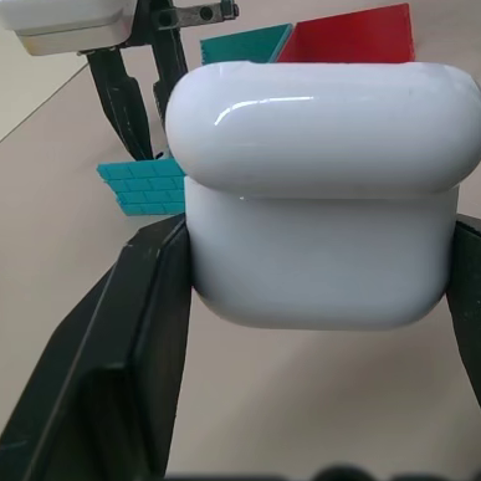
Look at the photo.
- How wide must the gripper open to fit around the closed white case? Roughly is fine.
- Around 48 mm.
- Give me the depth of the closed white case. Roughly is fine.
- Around 84 mm.
